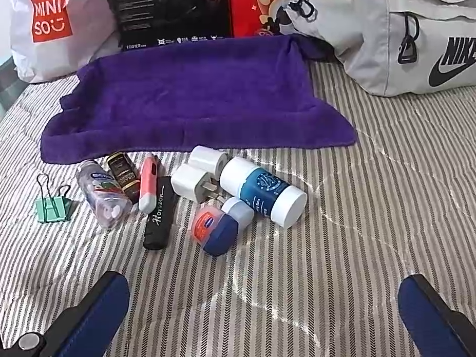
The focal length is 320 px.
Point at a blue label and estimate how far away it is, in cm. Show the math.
Position in the image: (262, 188)
Opposite edges: (250, 207), (272, 174)
Span in pixels = sqrt((272 - 250)^2 + (207 - 174)^2) = 40 px
True span ≈ 3.4 cm
Depth = focal length * true span / span in pixels = 320 * 3.4 / 40 = 27.2 cm
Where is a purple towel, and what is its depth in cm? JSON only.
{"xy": [230, 93], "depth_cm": 40.8}
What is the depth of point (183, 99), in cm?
40.6
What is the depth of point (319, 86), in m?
0.425
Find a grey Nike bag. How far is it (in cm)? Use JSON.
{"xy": [404, 27], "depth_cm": 32.8}
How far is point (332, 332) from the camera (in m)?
0.216
